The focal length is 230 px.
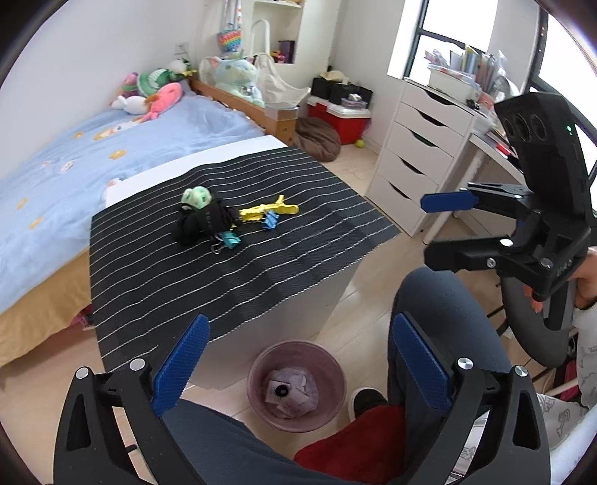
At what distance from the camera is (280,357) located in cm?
53.9

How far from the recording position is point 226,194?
0.33 meters

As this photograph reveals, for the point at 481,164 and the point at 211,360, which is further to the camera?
the point at 481,164

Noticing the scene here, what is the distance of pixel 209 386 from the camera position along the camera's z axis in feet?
1.49

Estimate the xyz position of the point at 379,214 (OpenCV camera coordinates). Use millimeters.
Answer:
(126, -62, 351)

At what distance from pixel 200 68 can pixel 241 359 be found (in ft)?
4.65

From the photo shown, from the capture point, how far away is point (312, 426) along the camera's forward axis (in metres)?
0.37

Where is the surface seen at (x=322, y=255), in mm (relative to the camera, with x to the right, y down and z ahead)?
(25, 3, 281)

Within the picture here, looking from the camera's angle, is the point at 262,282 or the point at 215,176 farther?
the point at 215,176

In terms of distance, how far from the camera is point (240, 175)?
0.37m

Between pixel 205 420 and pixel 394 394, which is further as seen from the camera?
pixel 394 394

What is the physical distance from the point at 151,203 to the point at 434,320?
45.3 cm

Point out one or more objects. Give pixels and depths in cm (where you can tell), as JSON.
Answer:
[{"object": "black pouch", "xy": [203, 224], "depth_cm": 23.8}, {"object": "green soft ball", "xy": [195, 196], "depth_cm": 28.1}, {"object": "pink wastebasket", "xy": [335, 373], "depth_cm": 46.5}, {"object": "striped mat", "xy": [149, 279], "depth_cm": 22.6}, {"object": "red slipper", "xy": [355, 458]}, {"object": "red cooler", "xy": [343, 119], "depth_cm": 137.3}]

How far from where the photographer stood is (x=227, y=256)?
10.24 inches

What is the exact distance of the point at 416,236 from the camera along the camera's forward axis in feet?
3.55

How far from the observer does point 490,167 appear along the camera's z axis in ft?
2.61

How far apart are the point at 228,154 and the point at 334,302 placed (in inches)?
15.74

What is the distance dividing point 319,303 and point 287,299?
228 mm
